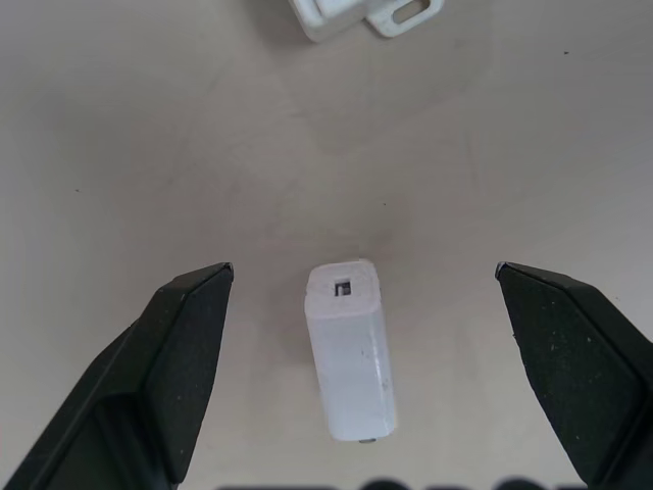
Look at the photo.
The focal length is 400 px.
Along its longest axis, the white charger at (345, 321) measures five centimetres.
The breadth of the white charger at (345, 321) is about two centimetres.
